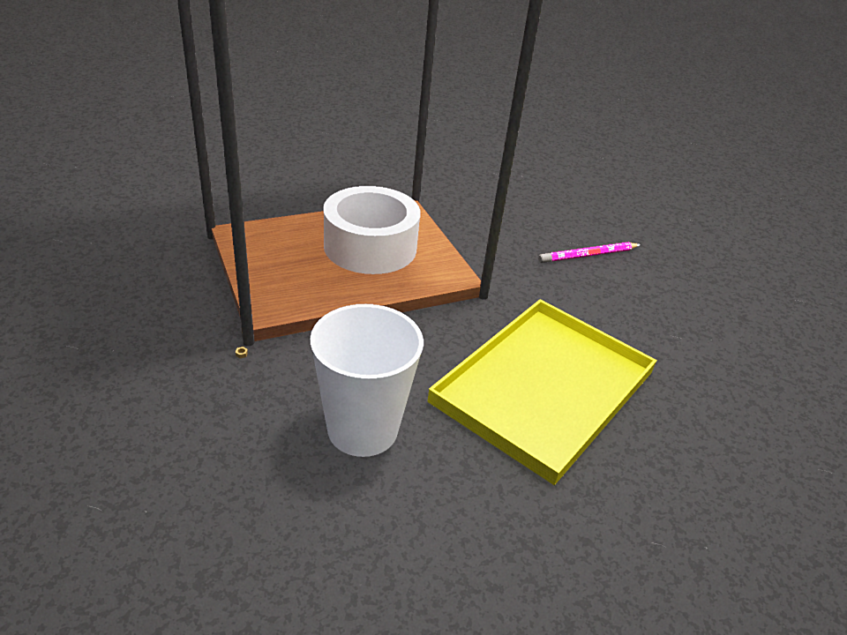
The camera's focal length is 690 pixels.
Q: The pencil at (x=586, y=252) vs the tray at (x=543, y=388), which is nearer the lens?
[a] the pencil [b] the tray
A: b
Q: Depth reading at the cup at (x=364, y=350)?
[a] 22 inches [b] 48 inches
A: a
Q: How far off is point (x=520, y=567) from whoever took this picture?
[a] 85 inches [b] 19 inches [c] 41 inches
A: b
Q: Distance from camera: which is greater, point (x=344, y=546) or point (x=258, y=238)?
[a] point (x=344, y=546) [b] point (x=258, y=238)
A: b
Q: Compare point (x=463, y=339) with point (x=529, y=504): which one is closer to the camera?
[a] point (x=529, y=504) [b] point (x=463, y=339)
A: a
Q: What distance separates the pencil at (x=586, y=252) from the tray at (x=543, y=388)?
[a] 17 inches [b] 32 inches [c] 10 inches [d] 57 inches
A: c
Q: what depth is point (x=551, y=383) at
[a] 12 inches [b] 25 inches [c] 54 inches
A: b
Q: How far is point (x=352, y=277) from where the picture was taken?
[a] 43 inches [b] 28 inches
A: b
